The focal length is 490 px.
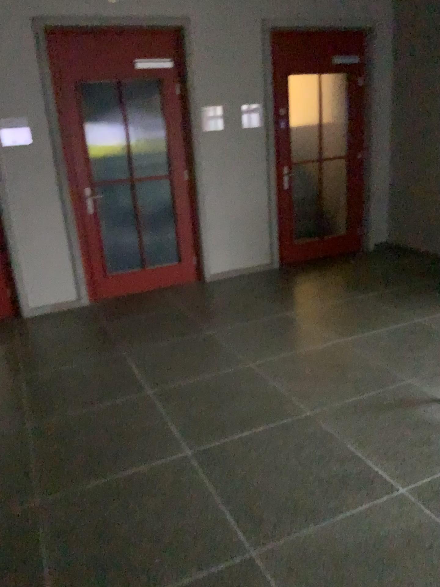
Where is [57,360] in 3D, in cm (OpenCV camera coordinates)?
(-116, 52, 352)

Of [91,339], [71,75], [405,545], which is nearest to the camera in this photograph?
[405,545]

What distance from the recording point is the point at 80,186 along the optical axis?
4500 millimetres

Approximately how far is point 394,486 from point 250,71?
163 inches

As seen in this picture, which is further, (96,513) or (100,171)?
(100,171)

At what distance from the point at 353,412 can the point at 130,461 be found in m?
1.16

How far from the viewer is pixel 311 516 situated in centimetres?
190

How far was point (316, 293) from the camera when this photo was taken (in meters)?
4.52

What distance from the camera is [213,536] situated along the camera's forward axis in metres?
1.84

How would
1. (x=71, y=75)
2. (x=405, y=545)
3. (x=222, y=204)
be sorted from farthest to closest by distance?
(x=222, y=204) > (x=71, y=75) > (x=405, y=545)

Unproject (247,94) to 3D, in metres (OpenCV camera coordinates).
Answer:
(0.29, -1.93, 4.92)

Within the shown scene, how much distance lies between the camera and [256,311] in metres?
4.16

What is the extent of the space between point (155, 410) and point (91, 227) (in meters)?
2.43

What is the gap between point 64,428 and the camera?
2.63 metres

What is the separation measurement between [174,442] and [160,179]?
120 inches

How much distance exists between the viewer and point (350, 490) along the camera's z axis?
2.02m

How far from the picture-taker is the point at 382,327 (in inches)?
143

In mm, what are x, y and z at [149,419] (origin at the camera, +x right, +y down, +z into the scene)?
(-379, 718, 2662)

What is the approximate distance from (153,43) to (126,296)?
2.34m

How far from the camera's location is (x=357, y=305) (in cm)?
414

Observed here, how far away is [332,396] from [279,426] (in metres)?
0.42

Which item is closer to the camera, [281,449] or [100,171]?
[281,449]

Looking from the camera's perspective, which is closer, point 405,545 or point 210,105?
point 405,545
